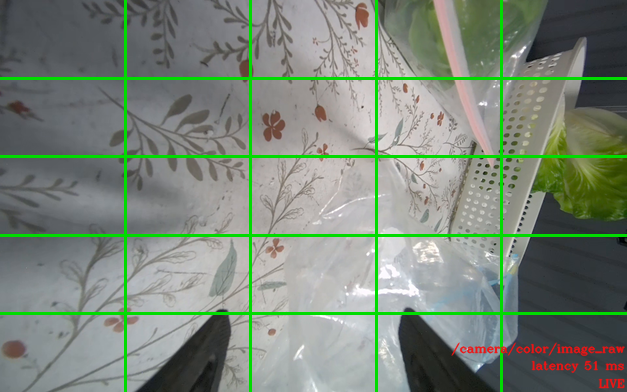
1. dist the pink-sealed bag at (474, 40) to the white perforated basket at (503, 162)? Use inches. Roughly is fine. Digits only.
10
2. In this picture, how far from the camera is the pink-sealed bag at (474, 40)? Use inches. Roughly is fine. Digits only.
5
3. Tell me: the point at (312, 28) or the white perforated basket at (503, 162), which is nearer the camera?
point at (312, 28)
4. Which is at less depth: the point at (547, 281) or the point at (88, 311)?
point at (88, 311)
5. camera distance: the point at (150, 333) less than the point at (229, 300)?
yes
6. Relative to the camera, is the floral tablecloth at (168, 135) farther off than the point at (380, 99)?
no
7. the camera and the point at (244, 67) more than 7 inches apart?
no
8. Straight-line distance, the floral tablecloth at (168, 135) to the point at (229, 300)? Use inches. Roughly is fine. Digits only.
4
